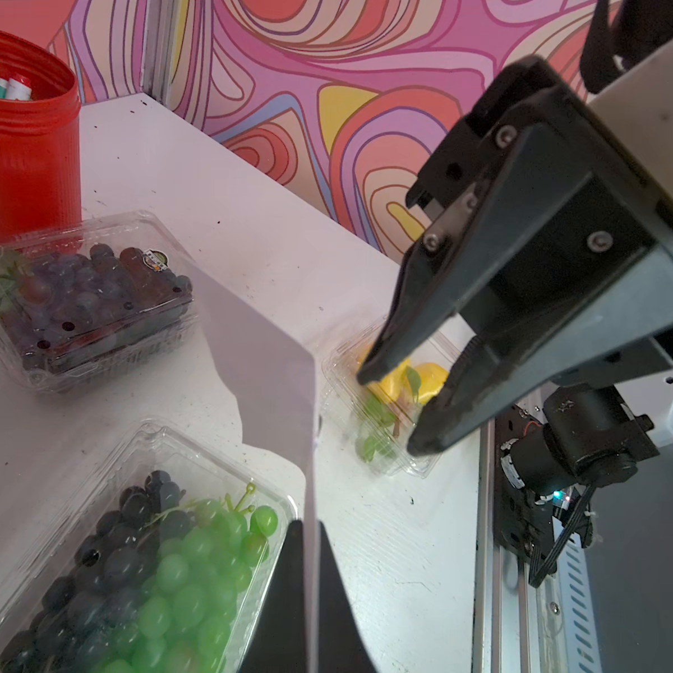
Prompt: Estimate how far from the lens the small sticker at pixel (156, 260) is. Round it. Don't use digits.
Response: Thirty-four centimetres

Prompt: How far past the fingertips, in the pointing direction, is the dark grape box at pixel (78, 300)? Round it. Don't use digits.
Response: Twenty centimetres

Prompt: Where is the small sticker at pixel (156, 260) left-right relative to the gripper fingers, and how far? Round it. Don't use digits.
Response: Left thirteen centimetres

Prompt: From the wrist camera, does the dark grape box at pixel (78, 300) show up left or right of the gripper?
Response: Left

